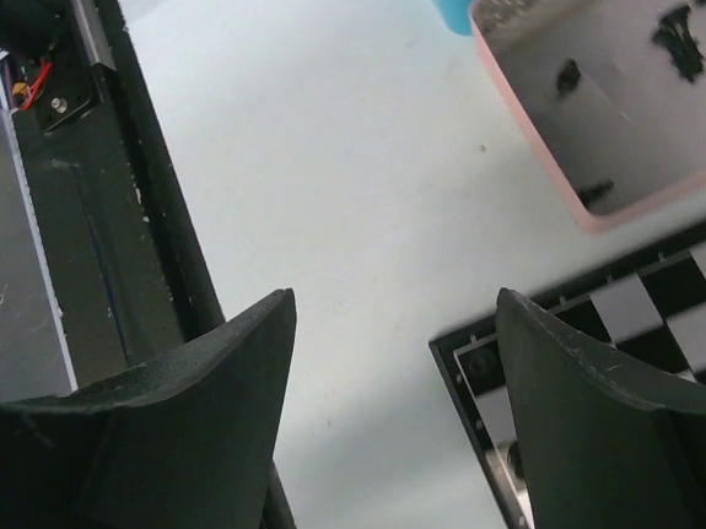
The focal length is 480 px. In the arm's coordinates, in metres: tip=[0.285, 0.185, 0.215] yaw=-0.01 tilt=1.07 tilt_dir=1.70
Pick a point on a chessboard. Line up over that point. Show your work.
Chessboard: at (691, 305)
Where the gripper would land: (470, 313)
Gap right in the picture ≈ 0.136 m
Gap up in the picture ≈ 0.003 m
Picture right, in the arm's axes = (cos(yaw), sin(yaw)) = (cos(-0.01), sin(-0.01)) = (1.000, -0.010)
Picture up, in the arm's axes = (-sin(yaw), cos(yaw)) = (0.010, 1.000)
Move = gap right · picture right + gap up · picture up = 0.136 · (1.000, -0.010) + 0.003 · (0.010, 1.000) = (0.136, 0.002) m
Goal = tip + move = (0.285, 0.185) + (0.136, 0.002) = (0.421, 0.187) m
Distance to move = √(0.136² + 0.002²) = 0.136 m
Lined up to begin with (within 0.02 m)? 0.136 ≥ 0.02, so no
